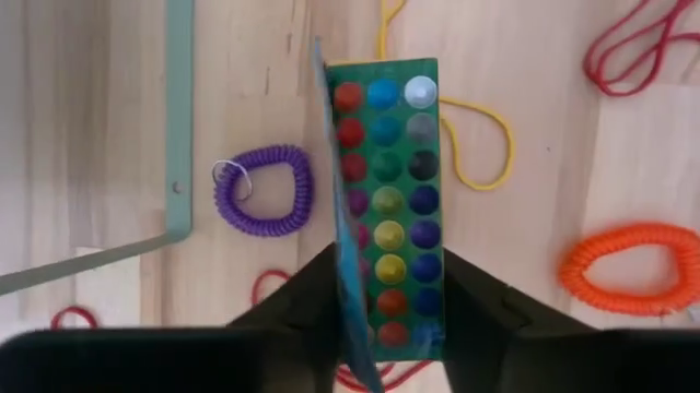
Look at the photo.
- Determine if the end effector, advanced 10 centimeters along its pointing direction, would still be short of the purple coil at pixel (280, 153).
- No
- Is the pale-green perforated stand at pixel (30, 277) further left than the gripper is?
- Yes
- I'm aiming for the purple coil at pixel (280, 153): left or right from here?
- I'd say left.
